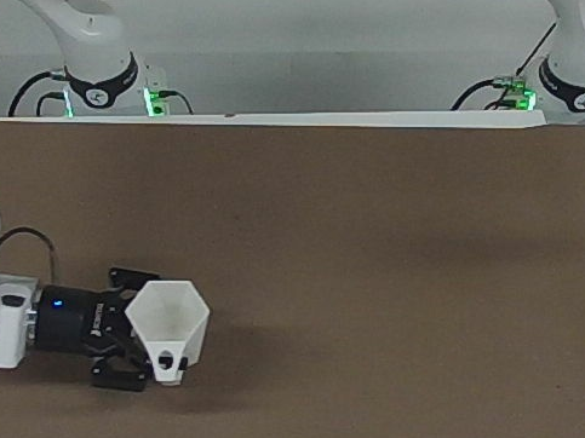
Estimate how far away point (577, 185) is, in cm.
117.0
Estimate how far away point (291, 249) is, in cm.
109.7
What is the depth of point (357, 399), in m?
0.955
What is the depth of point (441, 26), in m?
1.835
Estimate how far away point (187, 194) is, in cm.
115.4
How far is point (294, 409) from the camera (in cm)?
94.6
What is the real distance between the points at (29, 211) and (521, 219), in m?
0.747
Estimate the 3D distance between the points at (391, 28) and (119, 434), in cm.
128.0
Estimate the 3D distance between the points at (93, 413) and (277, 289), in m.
0.294
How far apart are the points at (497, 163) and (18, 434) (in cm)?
80.7
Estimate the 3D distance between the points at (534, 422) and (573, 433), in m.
0.048
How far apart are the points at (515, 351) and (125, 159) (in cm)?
67.5
